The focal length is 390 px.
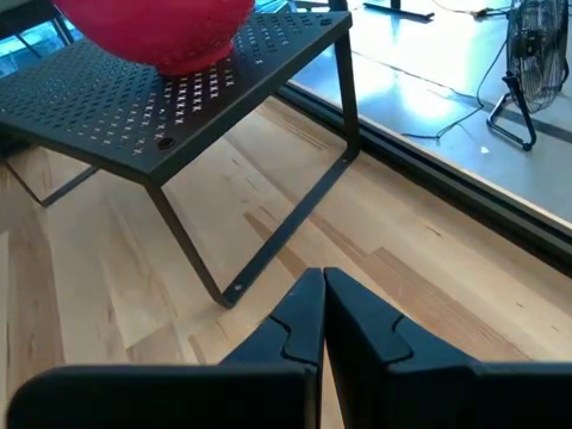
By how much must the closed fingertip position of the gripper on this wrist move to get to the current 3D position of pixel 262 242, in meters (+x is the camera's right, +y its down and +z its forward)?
(-0.032, 0.006, 0.228)

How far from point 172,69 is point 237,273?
0.165m

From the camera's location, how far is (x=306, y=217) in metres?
0.346

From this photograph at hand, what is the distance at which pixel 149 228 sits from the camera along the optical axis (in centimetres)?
38.8

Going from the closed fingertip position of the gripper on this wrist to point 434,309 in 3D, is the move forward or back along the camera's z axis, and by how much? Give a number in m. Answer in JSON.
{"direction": "forward", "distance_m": 0.146}

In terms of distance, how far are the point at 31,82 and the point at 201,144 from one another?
0.254m

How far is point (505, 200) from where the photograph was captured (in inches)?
11.23

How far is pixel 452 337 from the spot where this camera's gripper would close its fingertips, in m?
0.169

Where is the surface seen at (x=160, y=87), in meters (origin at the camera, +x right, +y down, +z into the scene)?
(-0.091, -0.092, 0.281)

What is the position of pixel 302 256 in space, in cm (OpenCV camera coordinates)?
(1.3, 3.4, 31.5)

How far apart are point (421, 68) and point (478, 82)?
37.2cm

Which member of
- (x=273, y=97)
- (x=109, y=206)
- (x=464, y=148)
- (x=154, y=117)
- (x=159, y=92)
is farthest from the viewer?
(x=464, y=148)

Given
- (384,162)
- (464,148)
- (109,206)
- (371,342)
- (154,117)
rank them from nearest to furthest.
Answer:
(371,342) < (154,117) < (384,162) < (109,206) < (464,148)

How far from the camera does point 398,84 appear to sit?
2197 millimetres

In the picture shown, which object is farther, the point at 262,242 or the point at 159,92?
the point at 262,242

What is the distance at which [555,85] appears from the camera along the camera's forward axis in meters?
1.638

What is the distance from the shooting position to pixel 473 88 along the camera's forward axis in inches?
78.03

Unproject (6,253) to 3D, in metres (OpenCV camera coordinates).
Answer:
(-0.297, 0.041, 0.411)

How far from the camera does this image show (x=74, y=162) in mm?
530

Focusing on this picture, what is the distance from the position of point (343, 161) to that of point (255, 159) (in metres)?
0.103

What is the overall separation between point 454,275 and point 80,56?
0.409 m

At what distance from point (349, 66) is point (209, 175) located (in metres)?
0.191

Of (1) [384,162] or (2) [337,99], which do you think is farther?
(2) [337,99]

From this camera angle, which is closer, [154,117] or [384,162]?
[154,117]

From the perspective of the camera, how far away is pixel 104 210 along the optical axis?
0.429 metres

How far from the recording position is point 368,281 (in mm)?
283

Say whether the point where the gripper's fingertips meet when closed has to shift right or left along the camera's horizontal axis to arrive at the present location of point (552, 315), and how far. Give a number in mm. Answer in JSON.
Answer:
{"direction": "right", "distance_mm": 153}
